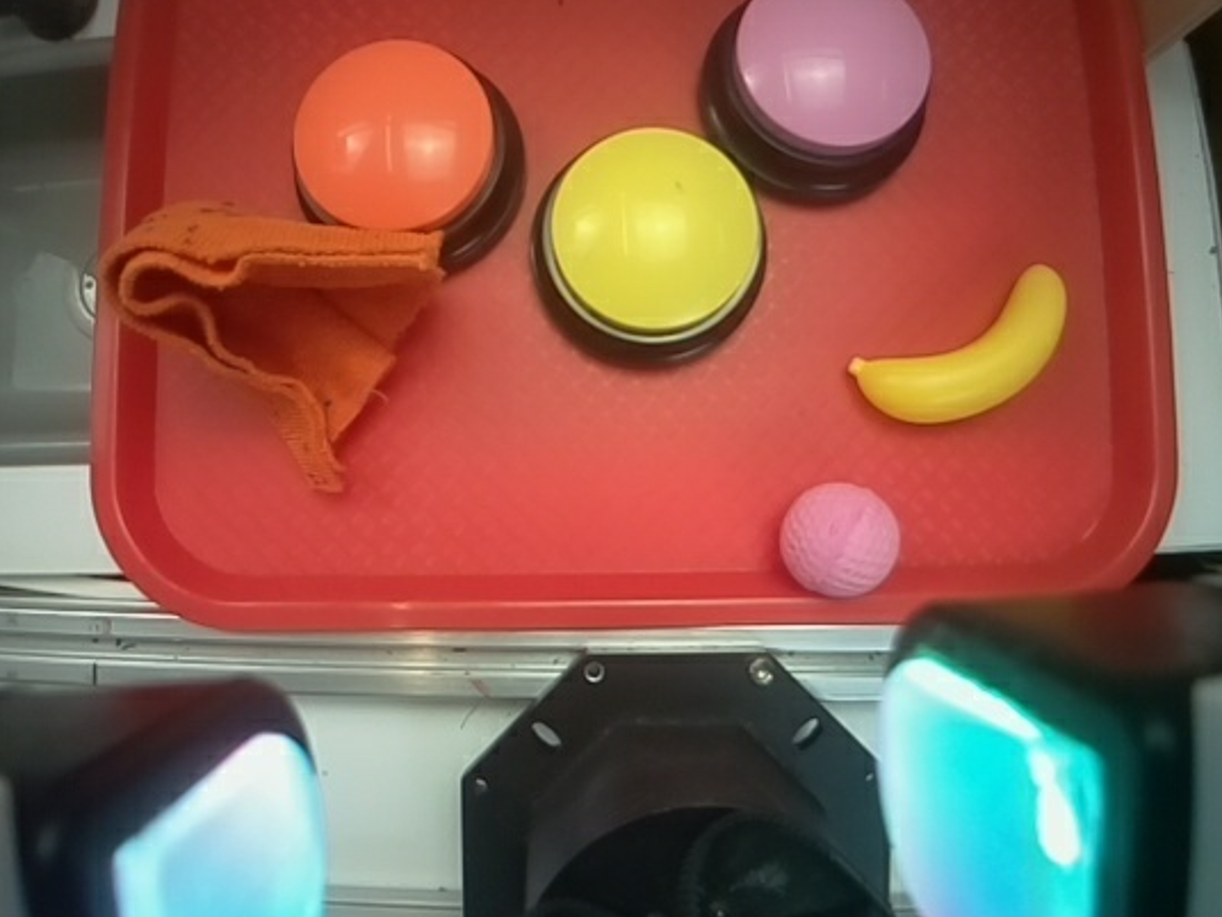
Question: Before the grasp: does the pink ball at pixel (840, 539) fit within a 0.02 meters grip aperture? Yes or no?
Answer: no

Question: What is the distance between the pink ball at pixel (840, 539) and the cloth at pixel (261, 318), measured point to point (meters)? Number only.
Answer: 0.216

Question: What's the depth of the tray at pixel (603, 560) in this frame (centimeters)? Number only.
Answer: 29.0

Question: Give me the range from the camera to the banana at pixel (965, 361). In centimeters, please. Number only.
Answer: 27.6

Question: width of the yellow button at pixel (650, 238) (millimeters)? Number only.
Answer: 74

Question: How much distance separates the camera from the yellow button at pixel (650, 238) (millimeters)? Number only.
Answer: 257

